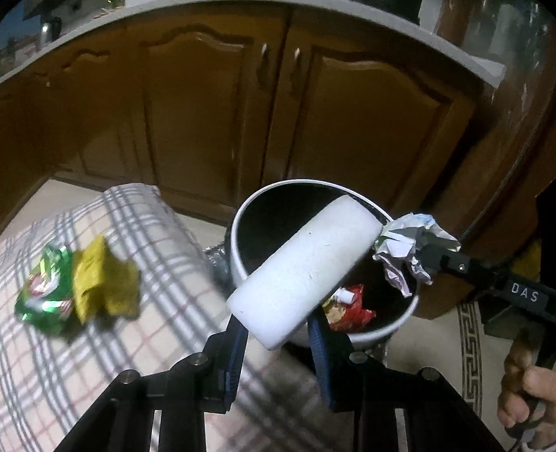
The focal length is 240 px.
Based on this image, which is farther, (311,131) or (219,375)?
(311,131)

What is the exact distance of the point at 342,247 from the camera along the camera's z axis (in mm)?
101

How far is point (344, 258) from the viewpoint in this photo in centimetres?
10.0

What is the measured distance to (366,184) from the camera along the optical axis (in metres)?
0.526

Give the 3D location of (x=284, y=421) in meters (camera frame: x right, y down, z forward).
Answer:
(0.005, 0.134, 0.129)

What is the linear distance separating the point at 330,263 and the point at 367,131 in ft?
1.448

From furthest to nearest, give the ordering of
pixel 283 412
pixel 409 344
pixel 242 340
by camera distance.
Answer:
pixel 409 344, pixel 283 412, pixel 242 340

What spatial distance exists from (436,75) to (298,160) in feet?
1.217

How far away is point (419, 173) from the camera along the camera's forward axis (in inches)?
17.61

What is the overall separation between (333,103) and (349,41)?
140mm

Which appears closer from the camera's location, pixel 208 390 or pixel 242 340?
pixel 208 390

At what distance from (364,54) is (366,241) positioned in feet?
1.409

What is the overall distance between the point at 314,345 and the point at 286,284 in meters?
0.027

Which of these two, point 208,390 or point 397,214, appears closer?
point 208,390

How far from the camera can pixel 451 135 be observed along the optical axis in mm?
361

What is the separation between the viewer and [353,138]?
475mm

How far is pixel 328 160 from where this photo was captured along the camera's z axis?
0.534 metres

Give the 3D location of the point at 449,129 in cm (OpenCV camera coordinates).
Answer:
(32.9, -19.4, 35.7)

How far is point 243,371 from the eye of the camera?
0.502ft

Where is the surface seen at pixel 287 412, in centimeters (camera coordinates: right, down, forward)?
(0.7, 12.9, 13.4)

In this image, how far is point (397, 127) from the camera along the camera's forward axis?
1.364 ft

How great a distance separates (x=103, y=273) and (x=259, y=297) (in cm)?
12.7

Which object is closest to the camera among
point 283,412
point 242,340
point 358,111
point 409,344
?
point 242,340
